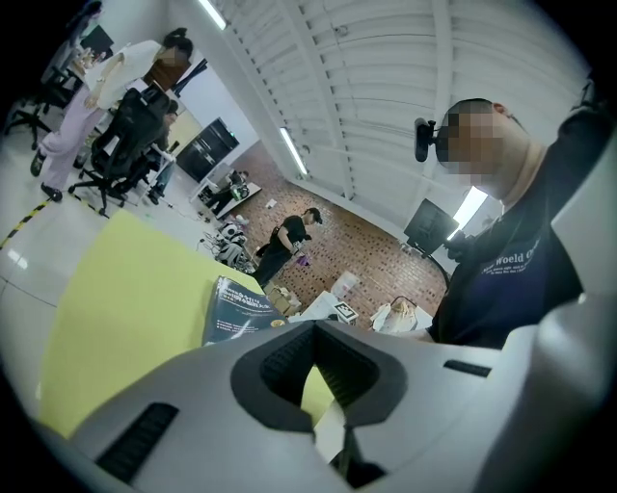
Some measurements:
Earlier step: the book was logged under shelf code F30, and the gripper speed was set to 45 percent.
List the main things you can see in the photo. People, office chairs, a book, a yellow surface, monitors, boxes
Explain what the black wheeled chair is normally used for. It is used for sitting at a desk and rolling around easily.
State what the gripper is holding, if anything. Nothing clearly visible
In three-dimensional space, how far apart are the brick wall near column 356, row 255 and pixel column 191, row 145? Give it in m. Looks like 8.93 metres.
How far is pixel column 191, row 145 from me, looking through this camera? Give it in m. Pixel column 191, row 145 sits about 5.10 metres away.
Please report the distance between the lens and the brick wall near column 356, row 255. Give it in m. The camera is 2.73 metres from the brick wall near column 356, row 255.
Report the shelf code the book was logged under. F30
